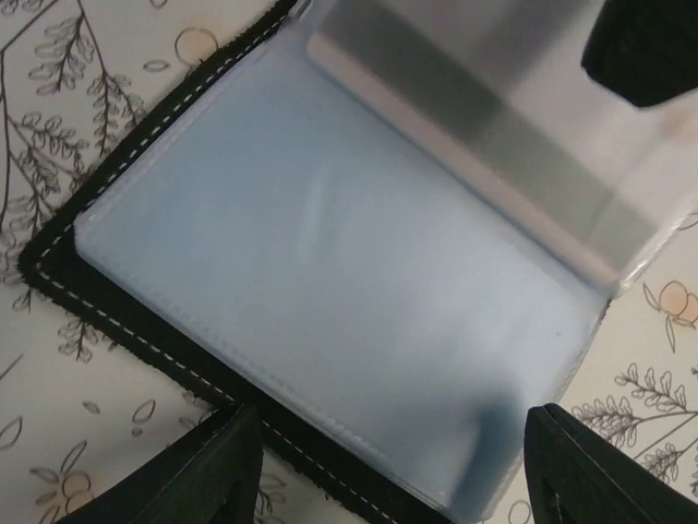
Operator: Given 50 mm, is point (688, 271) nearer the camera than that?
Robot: no
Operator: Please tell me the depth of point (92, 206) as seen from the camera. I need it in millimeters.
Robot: 94 mm from the camera.
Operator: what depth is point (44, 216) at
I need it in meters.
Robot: About 0.098 m from the camera.
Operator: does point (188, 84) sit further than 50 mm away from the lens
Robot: yes
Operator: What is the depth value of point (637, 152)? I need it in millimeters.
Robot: 107 mm, roughly.
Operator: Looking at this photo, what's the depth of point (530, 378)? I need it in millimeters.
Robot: Its depth is about 99 mm.
